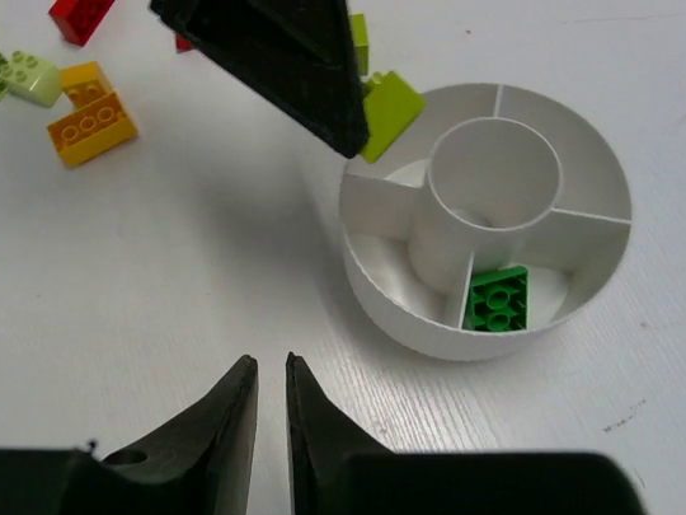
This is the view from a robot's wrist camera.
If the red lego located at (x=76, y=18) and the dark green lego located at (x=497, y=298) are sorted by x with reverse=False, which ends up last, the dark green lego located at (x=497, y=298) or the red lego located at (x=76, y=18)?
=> The dark green lego.
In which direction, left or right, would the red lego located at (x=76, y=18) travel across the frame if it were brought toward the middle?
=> Right.
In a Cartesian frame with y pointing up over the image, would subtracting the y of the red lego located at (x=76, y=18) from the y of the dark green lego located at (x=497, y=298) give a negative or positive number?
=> Negative.
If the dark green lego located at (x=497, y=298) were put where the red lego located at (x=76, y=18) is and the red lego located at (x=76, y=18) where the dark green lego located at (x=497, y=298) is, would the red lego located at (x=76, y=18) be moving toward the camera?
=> Yes.
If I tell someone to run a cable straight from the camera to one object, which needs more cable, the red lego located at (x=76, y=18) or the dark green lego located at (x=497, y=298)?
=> The red lego.
